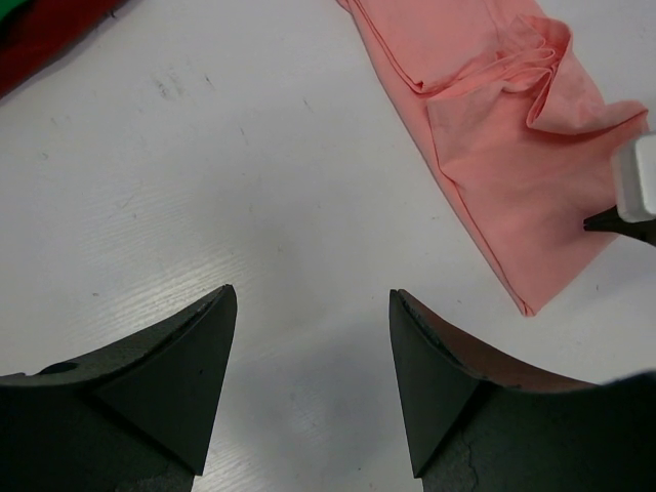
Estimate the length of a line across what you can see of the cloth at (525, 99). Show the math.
Real size ≈ 15.5 cm
Endpoints: (427, 163), (579, 65)
Size in the image = √((579 - 427)² + (163 - 65)²) = 181 px
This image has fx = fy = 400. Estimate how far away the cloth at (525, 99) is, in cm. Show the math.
Depth = focal length × real size / size in the image = 400 × 15.5 / 181 = 34.3 cm
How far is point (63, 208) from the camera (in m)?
0.301
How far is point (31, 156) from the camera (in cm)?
30.3
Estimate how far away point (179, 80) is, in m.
0.337
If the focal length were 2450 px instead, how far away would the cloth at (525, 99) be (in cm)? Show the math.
Depth = focal length × real size / size in the image = 2450 × 15.5 / 181 = 209.8 cm
